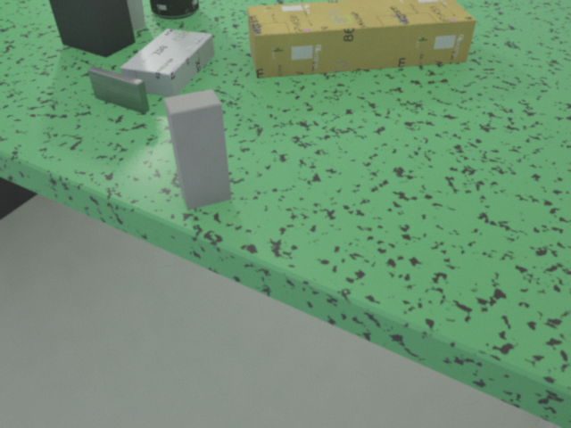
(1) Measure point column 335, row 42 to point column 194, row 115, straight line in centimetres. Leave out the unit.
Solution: 20.7
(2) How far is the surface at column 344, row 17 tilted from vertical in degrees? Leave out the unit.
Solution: 90
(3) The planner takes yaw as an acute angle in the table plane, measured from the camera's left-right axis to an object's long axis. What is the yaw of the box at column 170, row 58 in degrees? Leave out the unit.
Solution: 72
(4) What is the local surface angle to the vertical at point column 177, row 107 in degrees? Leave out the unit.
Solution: 88
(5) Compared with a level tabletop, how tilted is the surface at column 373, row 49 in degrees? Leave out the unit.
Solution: 90
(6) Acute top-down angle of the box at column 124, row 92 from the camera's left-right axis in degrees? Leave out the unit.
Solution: 30
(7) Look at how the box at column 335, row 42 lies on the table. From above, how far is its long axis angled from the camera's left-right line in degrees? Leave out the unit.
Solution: 8
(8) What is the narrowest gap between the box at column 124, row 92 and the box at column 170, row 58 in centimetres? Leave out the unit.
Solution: 1.6
